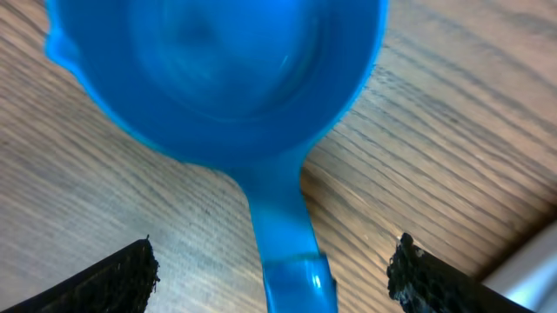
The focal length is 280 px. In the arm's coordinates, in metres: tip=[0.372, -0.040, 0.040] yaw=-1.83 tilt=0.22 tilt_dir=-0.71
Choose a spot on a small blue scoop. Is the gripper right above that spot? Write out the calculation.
Small blue scoop: pixel (227, 78)
Going straight down, the gripper lands at: (268, 199)
Offset right in the picture ≈ -0.019 m
Offset up in the picture ≈ 0.058 m
Picture right, in the arm's axes = (cos(yaw), sin(yaw)) = (cos(-1.83), sin(-1.83)) = (-0.256, -0.967)
Picture up, in the arm's axes = (-sin(yaw), cos(yaw)) = (0.967, -0.256)
Move = offset right × picture right + offset up × picture up = -0.019 × (-0.256, -0.967) + 0.058 × (0.967, -0.256) = (0.061, 0.004) m
Target = tip + move = (0.372, -0.040) + (0.061, 0.004) = (0.433, -0.036) m
Distance to move = √(0.061² + 0.004²) = 0.061 m
Lined up (within 0.02 m)? 0.061 ≥ 0.02, so no
